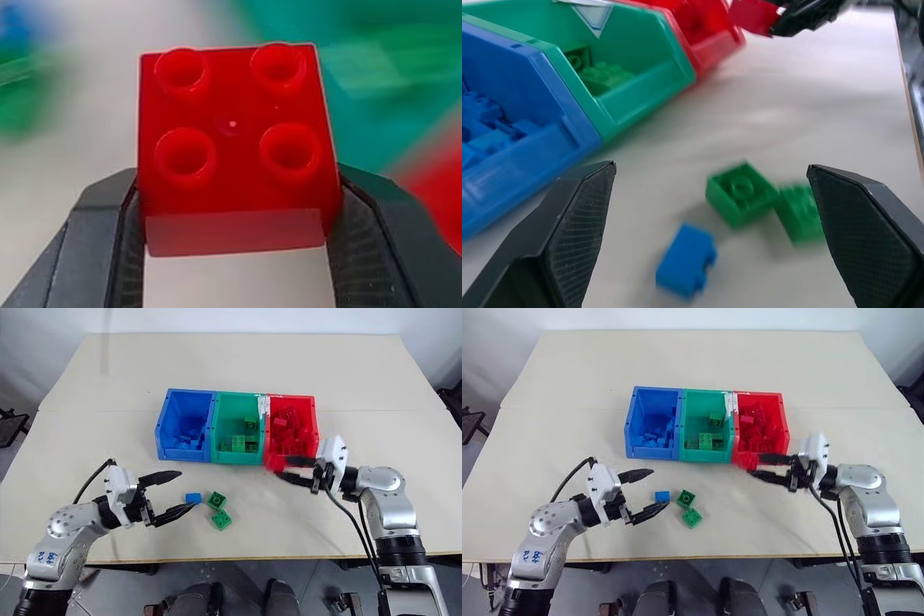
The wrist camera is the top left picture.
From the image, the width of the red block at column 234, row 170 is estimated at 3 centimeters.
